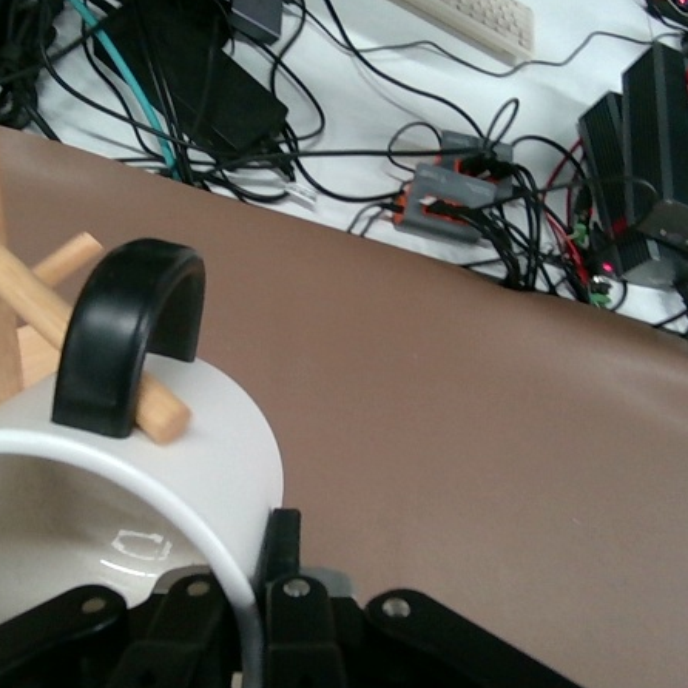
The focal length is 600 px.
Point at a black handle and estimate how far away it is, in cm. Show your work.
Location: (139, 304)
Opposite edges: (108, 436), (157, 240)
Size in the image = sqrt((157 - 108)**2 + (436 - 240)**2) = 202 px
Physical size ~ 4.1 cm
Depth = focal length * physical size / size in the image = 600 * 4.1 / 202 = 12.2 cm
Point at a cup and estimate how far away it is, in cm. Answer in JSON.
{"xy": [13, 509], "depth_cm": 17.7}
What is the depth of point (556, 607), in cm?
51.3
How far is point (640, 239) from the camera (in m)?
0.672
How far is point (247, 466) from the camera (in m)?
0.146
